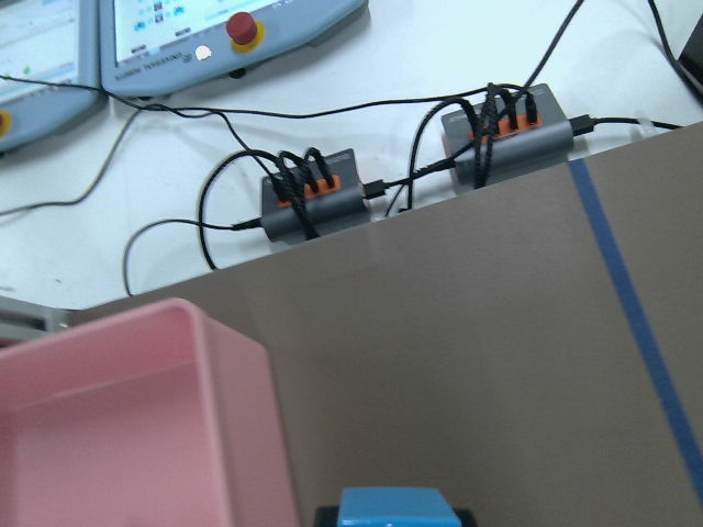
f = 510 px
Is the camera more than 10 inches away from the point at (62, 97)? yep
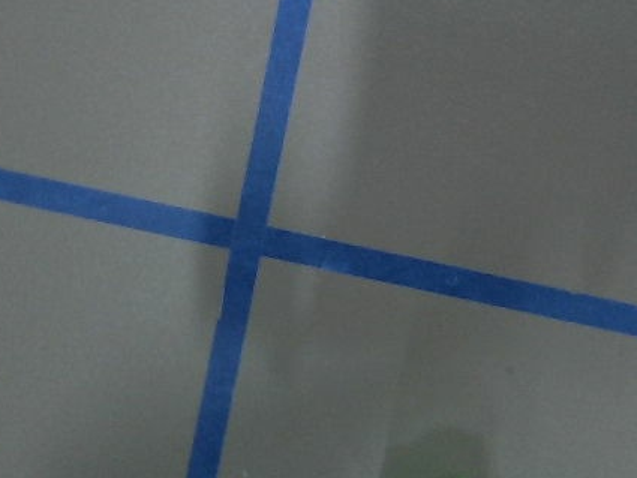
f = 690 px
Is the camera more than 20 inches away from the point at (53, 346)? nope
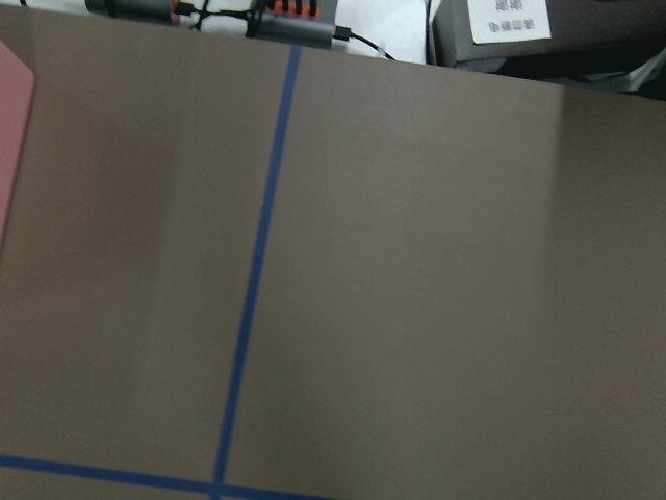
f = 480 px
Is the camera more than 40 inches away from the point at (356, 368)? nope
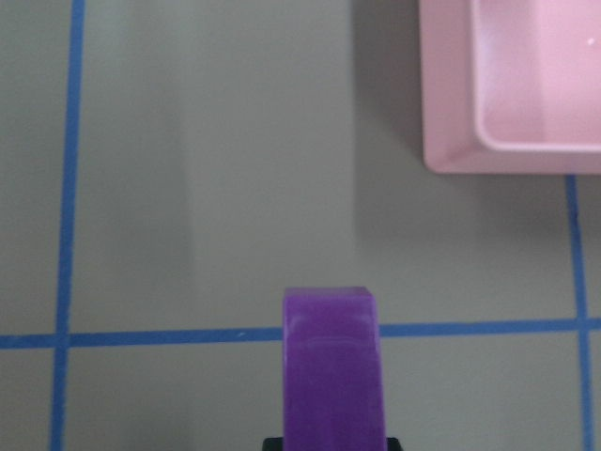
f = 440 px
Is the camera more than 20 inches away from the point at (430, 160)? nope
